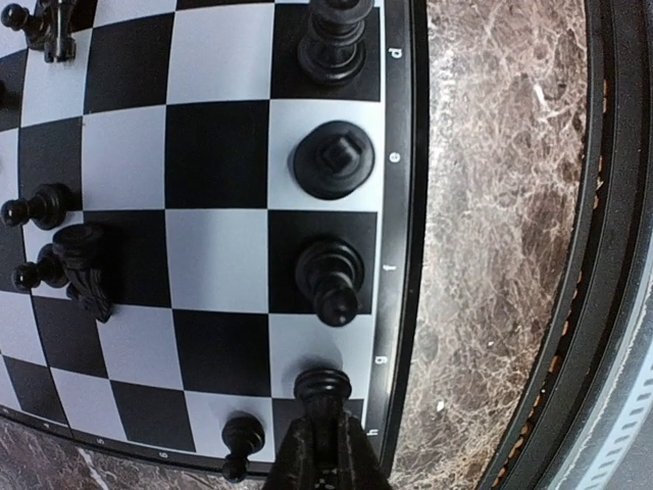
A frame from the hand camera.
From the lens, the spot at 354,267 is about 9.5 centimetres away.
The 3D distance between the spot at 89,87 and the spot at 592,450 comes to 30.1 centimetres.
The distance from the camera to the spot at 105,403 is 11.2 centimetres.
